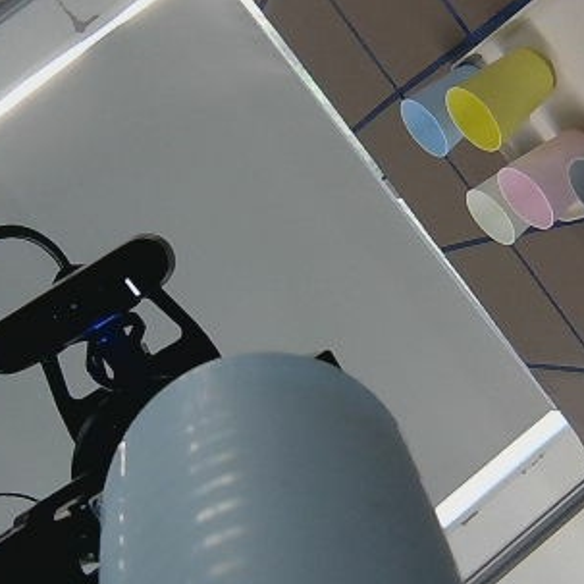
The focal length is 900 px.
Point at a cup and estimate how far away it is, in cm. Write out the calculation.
Position in the image: (488, 105)
Endpoints: (485, 68), (521, 122)
Size in the image = sqrt((521 - 485)^2 + (122 - 68)^2) = 65 px
Actual size: about 6.4 cm
Distance = focal length * actual size / size in the image = 900 * 6.4 / 65 = 88.6 cm
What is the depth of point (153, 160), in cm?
260.3
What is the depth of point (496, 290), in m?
1.359
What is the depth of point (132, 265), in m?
0.365
